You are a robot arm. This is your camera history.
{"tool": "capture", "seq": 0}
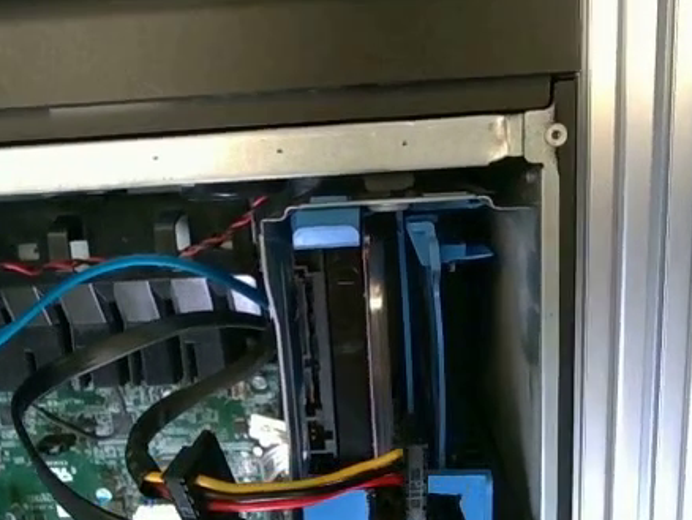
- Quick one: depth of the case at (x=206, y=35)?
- roughly 13.7 cm
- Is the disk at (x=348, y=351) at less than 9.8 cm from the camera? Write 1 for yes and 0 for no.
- 0
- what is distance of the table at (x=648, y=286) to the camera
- roughly 31.4 cm
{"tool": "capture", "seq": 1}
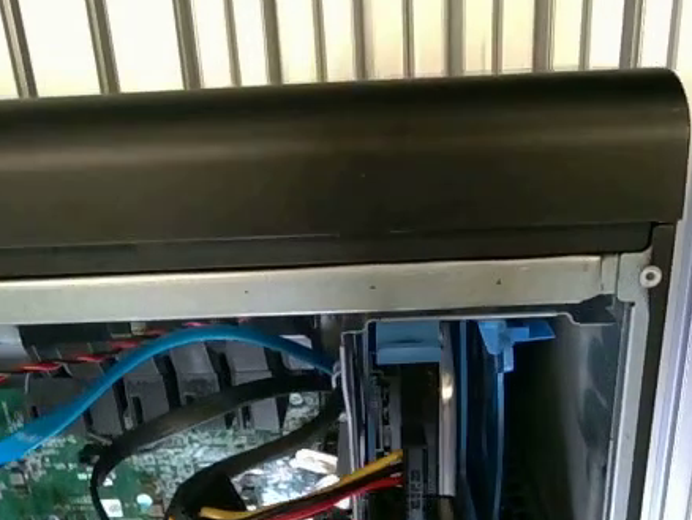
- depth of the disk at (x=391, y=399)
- roughly 16.5 cm
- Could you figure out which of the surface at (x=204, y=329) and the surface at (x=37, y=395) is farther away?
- the surface at (x=37, y=395)
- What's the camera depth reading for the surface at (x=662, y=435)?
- roughly 34.0 cm
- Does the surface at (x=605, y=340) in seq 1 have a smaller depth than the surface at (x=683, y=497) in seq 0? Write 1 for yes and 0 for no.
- 1
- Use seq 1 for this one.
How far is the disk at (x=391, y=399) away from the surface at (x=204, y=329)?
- roughly 6.6 cm
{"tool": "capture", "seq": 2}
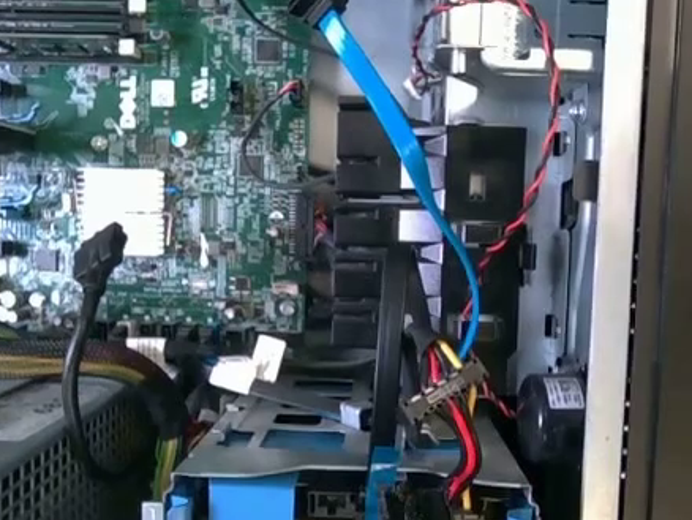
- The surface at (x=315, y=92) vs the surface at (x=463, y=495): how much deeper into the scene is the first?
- roughly 14.5 cm
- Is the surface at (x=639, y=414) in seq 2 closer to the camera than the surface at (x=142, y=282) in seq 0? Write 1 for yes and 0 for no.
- 1
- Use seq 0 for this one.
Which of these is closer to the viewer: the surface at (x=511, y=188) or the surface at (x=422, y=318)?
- the surface at (x=511, y=188)
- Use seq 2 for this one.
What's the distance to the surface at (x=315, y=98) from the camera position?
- roughly 32.4 cm
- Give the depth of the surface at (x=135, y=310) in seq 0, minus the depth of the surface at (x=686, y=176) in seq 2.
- 5.9 cm
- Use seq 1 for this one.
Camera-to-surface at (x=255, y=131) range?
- roughly 13.1 cm
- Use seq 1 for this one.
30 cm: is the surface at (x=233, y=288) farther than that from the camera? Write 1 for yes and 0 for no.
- 0
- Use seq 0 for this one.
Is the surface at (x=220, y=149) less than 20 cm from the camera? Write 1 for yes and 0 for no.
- 1
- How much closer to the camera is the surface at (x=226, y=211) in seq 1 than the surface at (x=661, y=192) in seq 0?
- 17.2 cm
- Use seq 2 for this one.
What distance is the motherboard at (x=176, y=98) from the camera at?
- roughly 32.2 cm
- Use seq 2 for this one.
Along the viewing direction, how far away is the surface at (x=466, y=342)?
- roughly 22.0 cm
